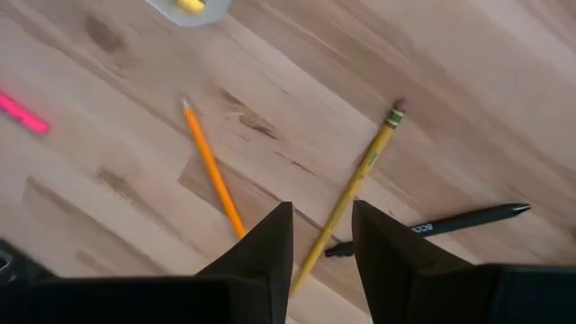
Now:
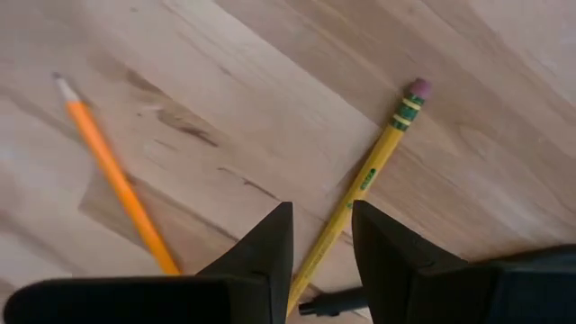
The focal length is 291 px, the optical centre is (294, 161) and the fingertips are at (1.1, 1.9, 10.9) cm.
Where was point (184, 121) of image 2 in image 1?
[256, 123]
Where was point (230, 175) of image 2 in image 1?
[282, 157]
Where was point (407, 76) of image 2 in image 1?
[395, 96]
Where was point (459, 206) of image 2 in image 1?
[431, 178]
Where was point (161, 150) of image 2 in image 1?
[238, 141]
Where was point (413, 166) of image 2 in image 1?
[400, 151]
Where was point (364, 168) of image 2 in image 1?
[369, 152]
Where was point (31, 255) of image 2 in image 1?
[138, 214]
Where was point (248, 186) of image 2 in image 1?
[294, 165]
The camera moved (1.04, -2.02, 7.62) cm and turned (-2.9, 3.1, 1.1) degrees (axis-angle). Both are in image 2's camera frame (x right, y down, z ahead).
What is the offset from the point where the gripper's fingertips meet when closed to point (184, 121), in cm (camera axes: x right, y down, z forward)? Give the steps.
Match in image 1: (256, 123)
Lens distortion: small
Corrected for the turn = (256, 123) rotated by (2.9, -3.1, -1.1) degrees = (239, 108)
Disparity in x = 239 - 184 = 55 px
Pixels from centre = 239 - 294 = -55 px
Depth = (focal length * move right - pixels from centre * move ahead) / disparity = (291 * 1.04 - (-55) * 7.62) / 55 = (302.64 - (-419.1)) / 55 = 721.74 / 55 = 13.1 cm
Right of the camera = (x - centre x) * depth / focal length = (184 - 294) * 13.1 / 291 = -5.0 cm
Down from the camera = (y - centre y) * depth / focal length = (121 - 161) * 13.1 / 291 = -1.8 cm
Offset = (right, down, depth) - fingertips = (-5.0, -1.8, 13.1) - (1.1, 1.9, 10.9) = (-6.1, -3.7, 2.2) cm
If I closed now, would that point be between the fingertips? no
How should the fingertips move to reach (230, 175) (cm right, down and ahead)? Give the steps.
Match in image 1: (282, 157)
Lens distortion: small
Corrected for the turn = (282, 157) rotated by (2.9, -3.1, -1.1) degrees = (266, 143)
Disparity in x = 266 - 230 = 36 px
Pixels from centre = 266 - 294 = -28 px
Depth = (focal length * move right - pixels from centre * move ahead) / disparity = (291 * 1.04 - (-28) * 7.62) / 36 = (302.64 - (-213.36)) / 36 = 516 / 36 = 14.3 cm
Right of the camera = (x - centre x) * depth / focal length = (230 - 294) * 14.3 / 291 = -3.1 cm
Down from the camera = (y - centre y) * depth / focal length = (175 - 161) * 14.3 / 291 = 0.7 cm
Offset = (right, down, depth) - fingertips = (-3.1, 0.7, 14.3) - (1.1, 1.9, 10.9) = (-4.2, -1.2, 3.4) cm
If I closed now, would that point be between the fingertips? no
